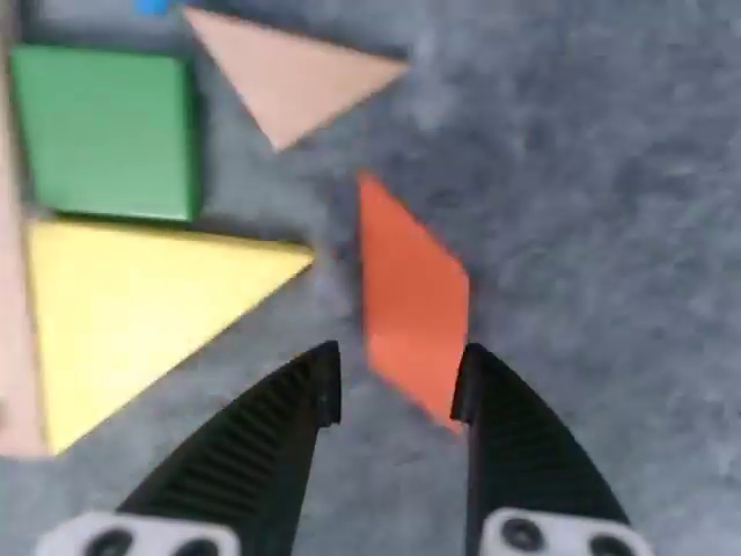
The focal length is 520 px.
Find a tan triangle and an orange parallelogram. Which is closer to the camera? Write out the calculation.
Tan triangle: pixel (287, 78), depth ≈ 11.5 cm
Orange parallelogram: pixel (413, 299), depth ≈ 14.0 cm
Compare the depths: 11.5 < 14.0
Closer to the camera: tan triangle
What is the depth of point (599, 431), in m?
0.16
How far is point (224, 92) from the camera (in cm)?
12.5
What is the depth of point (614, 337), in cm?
14.6
